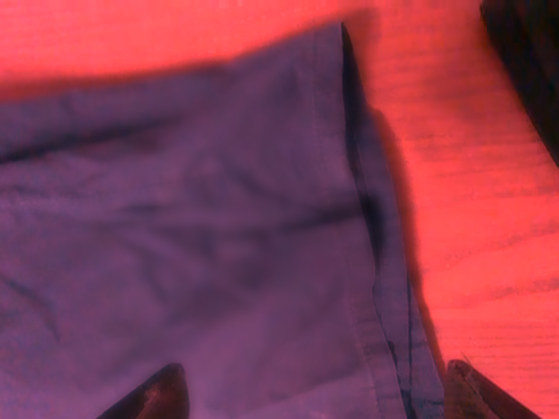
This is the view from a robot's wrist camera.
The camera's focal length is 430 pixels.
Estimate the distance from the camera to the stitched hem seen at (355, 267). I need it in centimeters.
approx. 22.3 centimetres
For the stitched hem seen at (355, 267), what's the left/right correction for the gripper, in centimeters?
2.2 centimetres right
